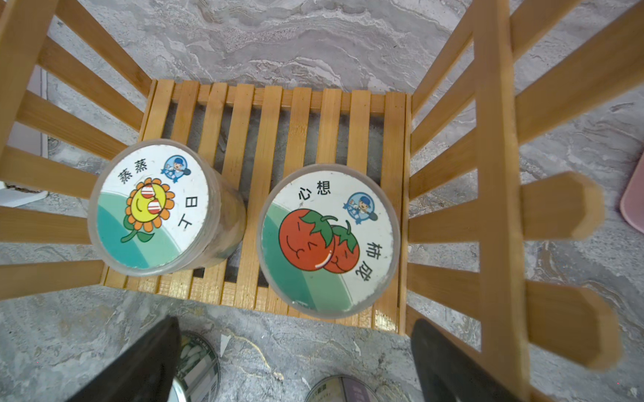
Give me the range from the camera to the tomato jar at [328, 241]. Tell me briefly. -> 14.6 centimeters, roughly.
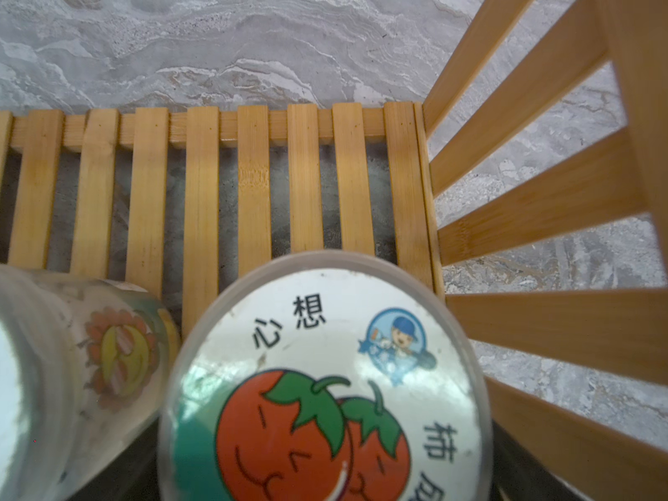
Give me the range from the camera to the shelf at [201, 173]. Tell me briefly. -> 16.9 centimeters, roughly.
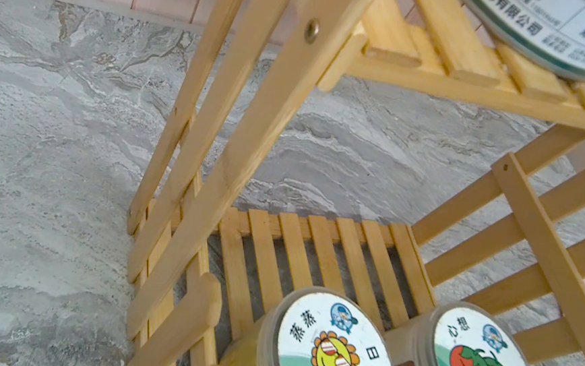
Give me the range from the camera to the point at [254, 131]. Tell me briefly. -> 16.2 centimeters, roughly.
